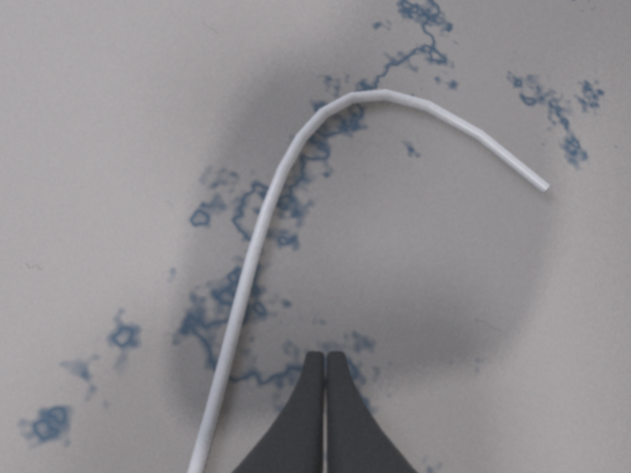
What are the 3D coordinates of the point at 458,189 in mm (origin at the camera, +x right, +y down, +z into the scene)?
(44, -15, 146)

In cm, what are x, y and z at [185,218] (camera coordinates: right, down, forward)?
(-3.4, -0.5, 12.7)

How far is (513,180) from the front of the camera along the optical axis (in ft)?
0.494

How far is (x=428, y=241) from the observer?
0.451 ft

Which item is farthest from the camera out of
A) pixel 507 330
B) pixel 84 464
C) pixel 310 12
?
pixel 310 12

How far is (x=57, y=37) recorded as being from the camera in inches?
5.46

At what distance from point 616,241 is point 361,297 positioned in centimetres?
8.8

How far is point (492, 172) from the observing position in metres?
0.150

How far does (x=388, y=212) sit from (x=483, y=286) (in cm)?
3.5

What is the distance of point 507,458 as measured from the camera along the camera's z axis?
120mm

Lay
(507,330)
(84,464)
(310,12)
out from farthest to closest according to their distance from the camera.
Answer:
(310,12) > (507,330) > (84,464)

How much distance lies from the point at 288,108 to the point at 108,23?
0.191 feet

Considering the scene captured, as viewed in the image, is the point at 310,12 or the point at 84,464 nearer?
the point at 84,464

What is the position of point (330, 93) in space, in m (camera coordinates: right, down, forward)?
(0.005, -0.045, 0.149)

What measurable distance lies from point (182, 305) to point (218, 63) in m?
0.074

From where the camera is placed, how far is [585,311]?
0.139 meters

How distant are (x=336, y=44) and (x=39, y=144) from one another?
3.66 inches

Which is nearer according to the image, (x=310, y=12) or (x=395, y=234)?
(x=395, y=234)

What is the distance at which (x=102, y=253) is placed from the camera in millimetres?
120

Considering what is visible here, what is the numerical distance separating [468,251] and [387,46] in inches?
2.93

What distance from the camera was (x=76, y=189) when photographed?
124mm

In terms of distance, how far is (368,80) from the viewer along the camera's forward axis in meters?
0.154

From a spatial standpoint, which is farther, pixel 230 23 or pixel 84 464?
pixel 230 23
